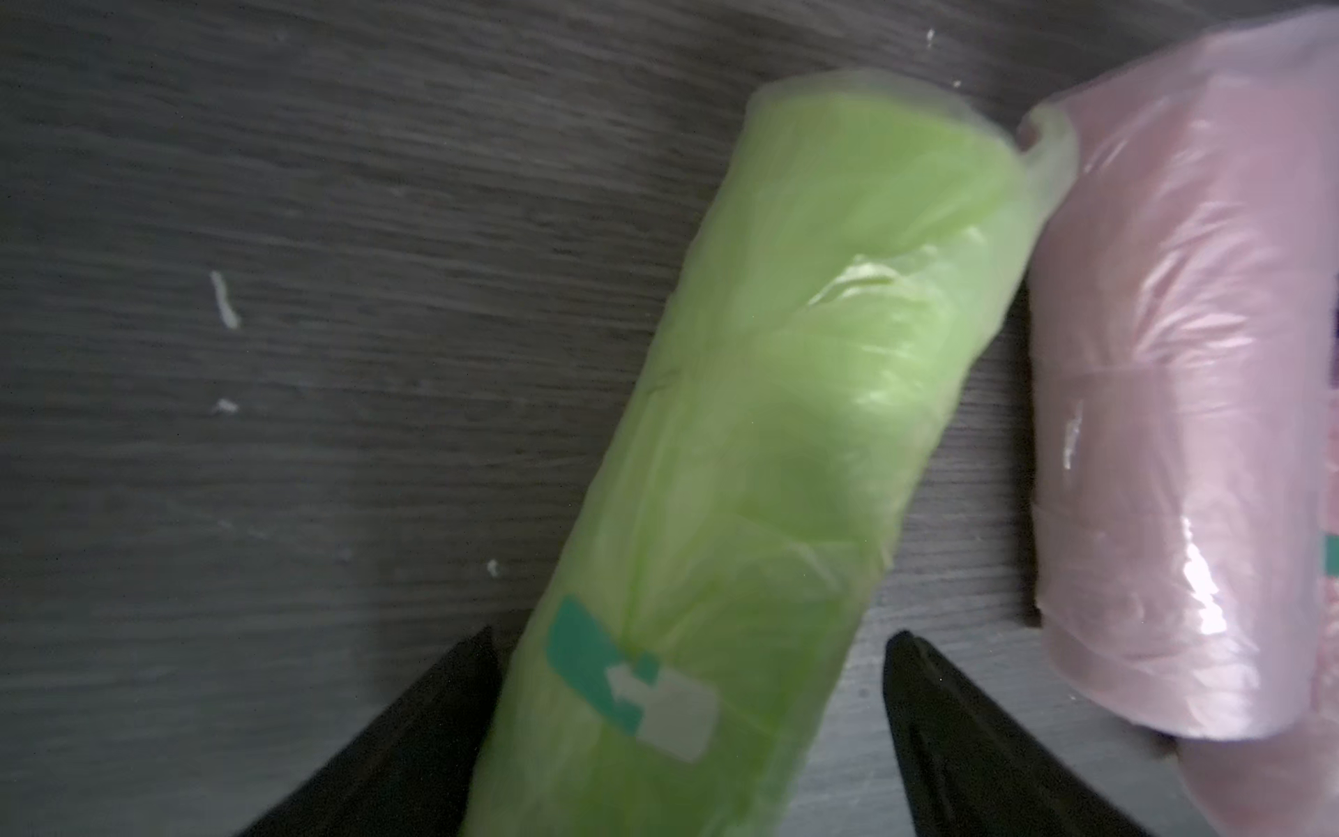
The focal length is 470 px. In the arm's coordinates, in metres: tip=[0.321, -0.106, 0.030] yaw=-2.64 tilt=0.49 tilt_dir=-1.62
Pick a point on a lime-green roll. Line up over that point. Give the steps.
Lime-green roll: pixel (853, 266)
Spot straight below the gripper: (666, 631)
Error right in the image ≈ 0.017 m
Error up in the image ≈ 0.070 m
Image right, in the arm's axes = (cos(yaw), sin(yaw)) = (cos(-2.64), sin(-2.64)) = (-0.877, -0.481)
Image up, in the arm's axes = (-sin(yaw), cos(yaw)) = (0.481, -0.877)
Move = error right * image right + error up * image up = 0.017 * (-0.877, -0.481) + 0.070 * (0.481, -0.877) = (0.019, -0.070) m
Target = tip + move = (0.321, -0.106) + (0.019, -0.070) = (0.340, -0.176) m
Distance to move = sqrt(0.019^2 + (-0.070)^2) = 0.073 m
Lined up before moving (within 0.02 m)? 0.073 >= 0.02, so no
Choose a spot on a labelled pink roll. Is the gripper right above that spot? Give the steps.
Labelled pink roll: pixel (1188, 251)
Spot straight below the gripper: (666, 631)
Error right in the image ≈ 0.091 m
Error up in the image ≈ 0.077 m
Image right, in the arm's axes = (cos(yaw), sin(yaw)) = (cos(-2.64), sin(-2.64)) = (-0.877, -0.481)
Image up, in the arm's axes = (-sin(yaw), cos(yaw)) = (0.481, -0.877)
Move = error right * image right + error up * image up = 0.091 * (-0.877, -0.481) + 0.077 * (0.481, -0.877) = (-0.043, -0.111) m
Target = tip + move = (0.321, -0.106) + (-0.043, -0.111) = (0.278, -0.217) m
Distance to move = sqrt((-0.043)^2 + (-0.111)^2) = 0.119 m
Lined up (within 0.02 m)? 0.119 >= 0.02, so no
